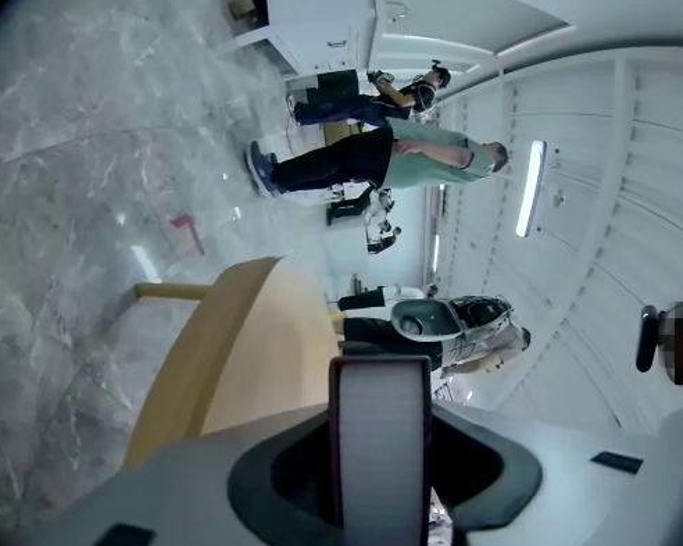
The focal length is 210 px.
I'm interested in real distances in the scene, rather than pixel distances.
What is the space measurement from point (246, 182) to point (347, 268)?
247.5 cm

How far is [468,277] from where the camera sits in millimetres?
4311

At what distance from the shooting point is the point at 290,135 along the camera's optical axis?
1.81 m

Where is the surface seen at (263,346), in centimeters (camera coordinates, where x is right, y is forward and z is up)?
(-8.8, 22.0, -7.8)

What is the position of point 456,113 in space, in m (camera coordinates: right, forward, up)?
(2.351, 3.730, 3.682)

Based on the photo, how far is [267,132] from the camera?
1301 millimetres

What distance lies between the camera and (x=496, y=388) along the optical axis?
9.579 feet

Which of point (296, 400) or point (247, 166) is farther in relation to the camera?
point (247, 166)

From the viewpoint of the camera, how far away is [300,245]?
1.90 meters

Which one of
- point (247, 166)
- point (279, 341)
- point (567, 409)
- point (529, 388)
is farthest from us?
point (529, 388)

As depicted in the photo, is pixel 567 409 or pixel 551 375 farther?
pixel 551 375

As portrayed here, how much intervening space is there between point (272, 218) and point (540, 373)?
3.72 m

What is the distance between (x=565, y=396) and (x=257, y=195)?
3.77 metres

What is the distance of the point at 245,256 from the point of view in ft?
3.27

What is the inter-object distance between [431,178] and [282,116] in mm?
1344

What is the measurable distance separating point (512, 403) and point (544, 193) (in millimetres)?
3513

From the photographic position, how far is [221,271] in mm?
804

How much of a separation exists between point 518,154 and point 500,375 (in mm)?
3763

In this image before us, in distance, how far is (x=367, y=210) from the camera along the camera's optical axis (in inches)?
137.34

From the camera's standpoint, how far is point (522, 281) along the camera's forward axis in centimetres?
247.2

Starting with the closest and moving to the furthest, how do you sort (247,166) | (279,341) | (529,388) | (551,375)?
(279,341)
(247,166)
(551,375)
(529,388)

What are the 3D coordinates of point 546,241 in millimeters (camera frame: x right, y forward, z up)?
(2569, 1932, 501)

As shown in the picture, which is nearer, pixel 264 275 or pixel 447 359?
pixel 264 275
